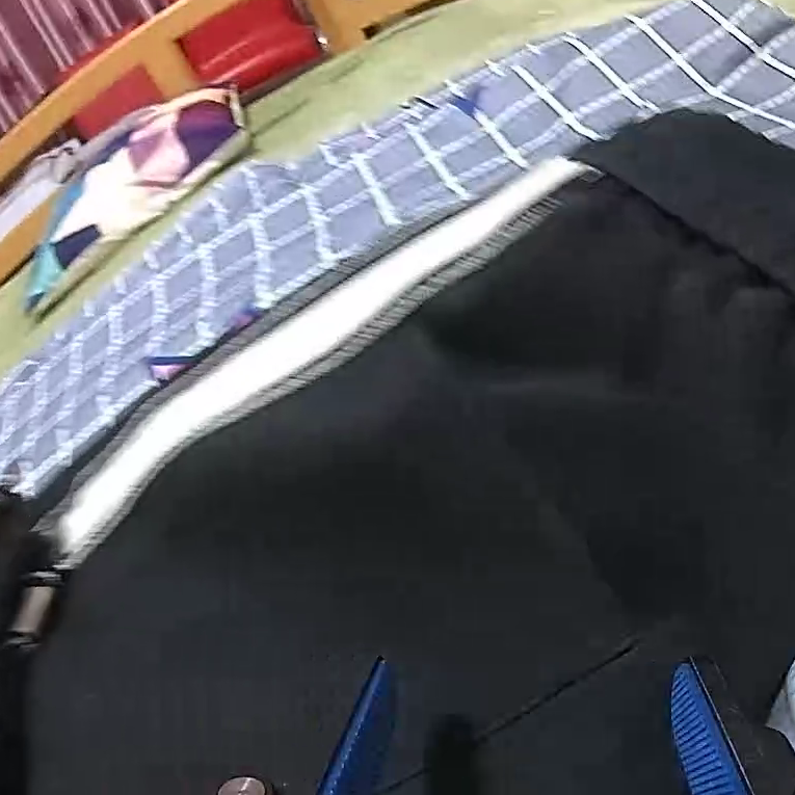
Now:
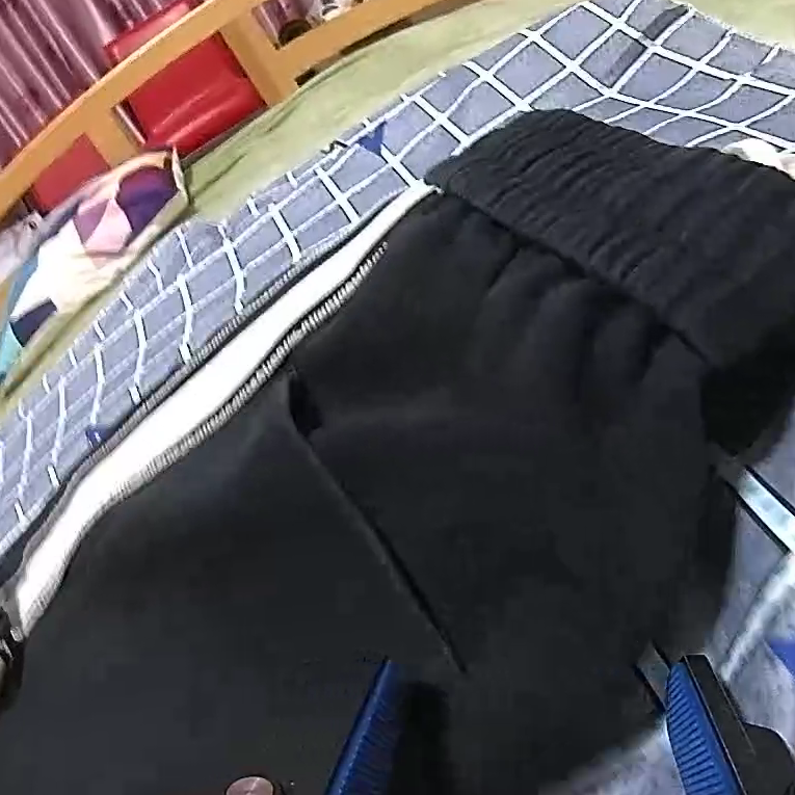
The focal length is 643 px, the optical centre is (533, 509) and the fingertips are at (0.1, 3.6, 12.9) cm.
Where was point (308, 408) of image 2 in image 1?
[433, 368]
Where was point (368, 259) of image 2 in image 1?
[510, 226]
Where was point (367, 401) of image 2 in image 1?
[505, 370]
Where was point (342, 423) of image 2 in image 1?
[476, 388]
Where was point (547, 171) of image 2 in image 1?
[719, 173]
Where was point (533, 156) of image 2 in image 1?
[700, 154]
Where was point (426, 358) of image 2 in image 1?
[575, 335]
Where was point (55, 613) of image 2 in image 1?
[117, 546]
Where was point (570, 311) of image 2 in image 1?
[756, 316]
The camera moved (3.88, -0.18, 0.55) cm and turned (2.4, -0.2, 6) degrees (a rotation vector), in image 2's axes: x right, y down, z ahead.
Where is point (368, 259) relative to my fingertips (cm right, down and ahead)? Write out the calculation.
In image 1: (510, 226)
Lens distortion: too large to triangulate
Depth ≈ 20.0 cm
Right of the camera ≈ -5.6 cm
Down from the camera ≈ -8.4 cm
Offset = (right, down, depth) − fingertips = (-5.6, -8.4, 20.0) − (0.1, 3.6, 12.9) = (-5.7, -12.0, 7.1) cm
Between the fingers? no
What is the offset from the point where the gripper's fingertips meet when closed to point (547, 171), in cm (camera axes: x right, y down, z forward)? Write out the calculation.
In image 1: (719, 173)
Lens distortion: too large to triangulate
Depth ≈ 15.9 cm
Right of the camera ≈ 0.4 cm
Down from the camera ≈ -9.3 cm
Offset = (right, down, depth) − fingertips = (0.4, -9.3, 15.9) − (0.1, 3.6, 12.9) = (0.3, -12.9, 3.0) cm
Between the fingers? no
